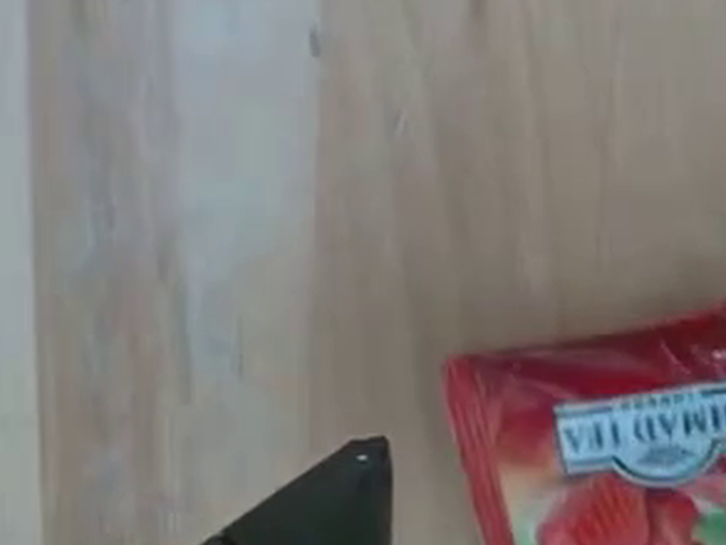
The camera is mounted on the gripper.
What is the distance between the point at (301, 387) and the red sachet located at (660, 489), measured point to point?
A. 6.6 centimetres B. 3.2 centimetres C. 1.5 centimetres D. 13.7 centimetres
A.
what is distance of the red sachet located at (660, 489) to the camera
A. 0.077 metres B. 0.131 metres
B.
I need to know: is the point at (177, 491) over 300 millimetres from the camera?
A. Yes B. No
B.
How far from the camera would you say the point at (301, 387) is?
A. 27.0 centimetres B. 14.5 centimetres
B.
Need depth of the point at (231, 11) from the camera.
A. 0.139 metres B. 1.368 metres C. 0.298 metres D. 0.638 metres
A.
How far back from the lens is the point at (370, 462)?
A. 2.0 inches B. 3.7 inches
B.
